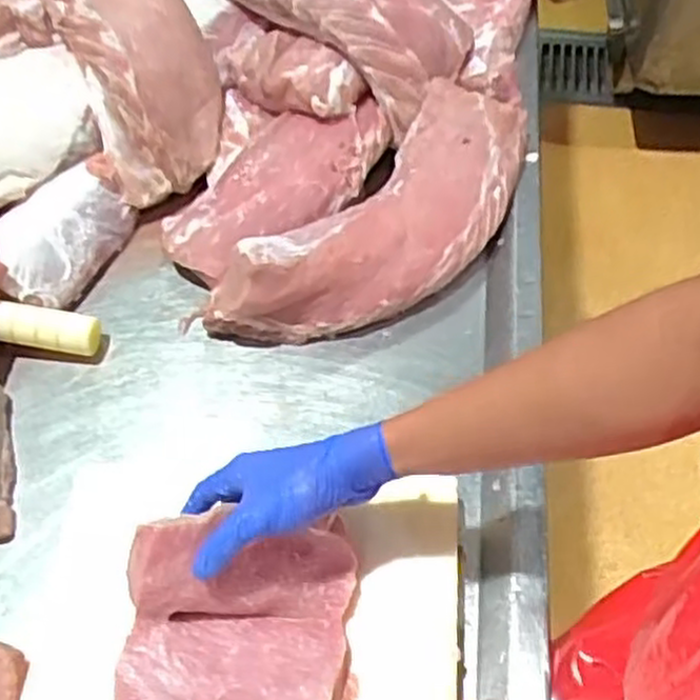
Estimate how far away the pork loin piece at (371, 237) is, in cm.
76.7
